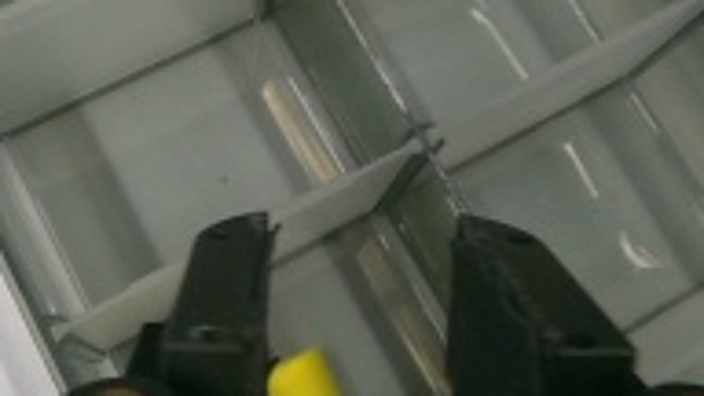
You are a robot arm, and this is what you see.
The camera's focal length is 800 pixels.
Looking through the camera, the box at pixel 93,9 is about thirteen centimetres away.
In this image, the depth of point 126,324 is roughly ten centimetres.
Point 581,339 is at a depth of seven centimetres.
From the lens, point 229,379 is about seven centimetres away.
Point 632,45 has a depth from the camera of fourteen centimetres.
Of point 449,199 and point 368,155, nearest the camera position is point 449,199.
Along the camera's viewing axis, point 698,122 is eighteen centimetres out.
